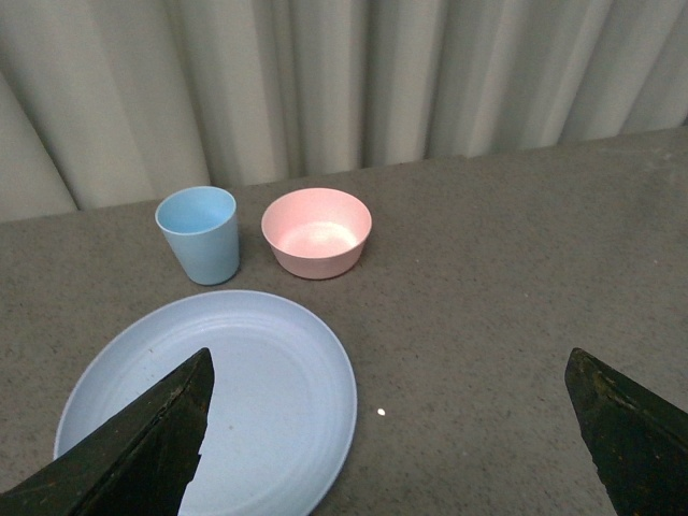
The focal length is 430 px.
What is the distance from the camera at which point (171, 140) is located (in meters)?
0.521

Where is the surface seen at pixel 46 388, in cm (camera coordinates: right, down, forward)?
(-25.7, 10.8, 36.6)

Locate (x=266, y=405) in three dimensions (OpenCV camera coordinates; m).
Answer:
(-0.065, 0.118, 0.352)

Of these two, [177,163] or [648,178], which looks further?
[648,178]

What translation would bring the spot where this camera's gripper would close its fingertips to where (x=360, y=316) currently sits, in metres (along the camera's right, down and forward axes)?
(0.008, 0.031, 0.328)

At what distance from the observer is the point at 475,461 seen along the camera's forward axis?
324 mm

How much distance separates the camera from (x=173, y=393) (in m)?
0.081

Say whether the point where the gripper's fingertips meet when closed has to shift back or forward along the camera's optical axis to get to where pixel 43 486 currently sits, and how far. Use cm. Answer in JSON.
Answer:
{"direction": "back", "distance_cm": 4.0}

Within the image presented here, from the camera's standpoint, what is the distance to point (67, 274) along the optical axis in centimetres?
46.8

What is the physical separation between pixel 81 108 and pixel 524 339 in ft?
1.741

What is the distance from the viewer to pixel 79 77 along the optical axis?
449 millimetres

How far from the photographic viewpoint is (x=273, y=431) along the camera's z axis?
13.24 inches

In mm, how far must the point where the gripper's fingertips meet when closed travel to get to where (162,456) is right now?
49

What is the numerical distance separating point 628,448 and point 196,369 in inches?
3.39

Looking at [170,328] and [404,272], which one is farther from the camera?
[404,272]

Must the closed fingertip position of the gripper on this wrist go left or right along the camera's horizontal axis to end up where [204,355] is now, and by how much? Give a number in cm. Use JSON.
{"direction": "left", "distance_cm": 4.0}

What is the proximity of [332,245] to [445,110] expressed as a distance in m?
0.301

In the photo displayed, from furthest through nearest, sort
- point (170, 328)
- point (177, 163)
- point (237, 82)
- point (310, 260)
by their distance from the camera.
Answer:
point (177, 163), point (237, 82), point (310, 260), point (170, 328)

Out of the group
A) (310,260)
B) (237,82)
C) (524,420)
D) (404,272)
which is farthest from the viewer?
(237,82)

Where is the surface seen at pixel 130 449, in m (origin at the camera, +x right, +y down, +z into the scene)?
(-0.034, 0.030, 0.068)

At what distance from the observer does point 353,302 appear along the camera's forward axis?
1.447ft

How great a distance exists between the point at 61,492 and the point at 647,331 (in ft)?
1.614

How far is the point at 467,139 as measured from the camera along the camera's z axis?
2.126 feet

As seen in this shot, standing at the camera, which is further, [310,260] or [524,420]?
[310,260]

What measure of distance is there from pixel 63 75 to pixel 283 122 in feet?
0.812

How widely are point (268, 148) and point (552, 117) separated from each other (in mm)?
431

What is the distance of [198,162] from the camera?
1.836ft
